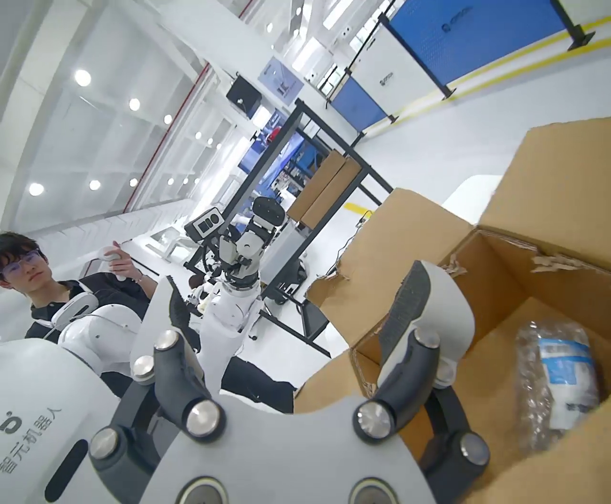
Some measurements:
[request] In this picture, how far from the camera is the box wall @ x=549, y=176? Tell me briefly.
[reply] Somewhere near 0.22 m.
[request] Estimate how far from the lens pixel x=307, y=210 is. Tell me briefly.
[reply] Close to 0.89 m.
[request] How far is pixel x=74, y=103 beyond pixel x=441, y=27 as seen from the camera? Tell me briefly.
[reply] Just about 1.07 m.
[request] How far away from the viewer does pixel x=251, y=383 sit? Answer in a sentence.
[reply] I'd say 0.98 m.
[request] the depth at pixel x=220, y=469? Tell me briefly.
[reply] Looks like 0.05 m.
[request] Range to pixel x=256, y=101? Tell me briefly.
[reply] Roughly 3.03 m.
